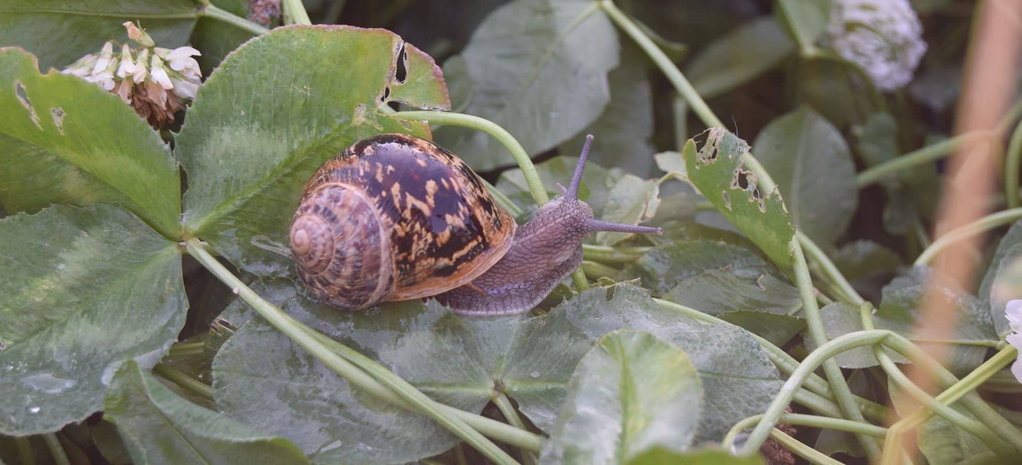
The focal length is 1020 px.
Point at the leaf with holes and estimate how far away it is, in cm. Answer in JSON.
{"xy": [290, 126], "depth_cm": 14.2}
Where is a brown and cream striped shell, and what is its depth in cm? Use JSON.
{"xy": [394, 224], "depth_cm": 14.2}
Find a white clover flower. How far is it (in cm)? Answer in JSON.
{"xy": [144, 75], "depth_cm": 14.4}
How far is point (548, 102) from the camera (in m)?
0.196
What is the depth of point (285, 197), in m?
0.145
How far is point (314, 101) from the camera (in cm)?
14.1
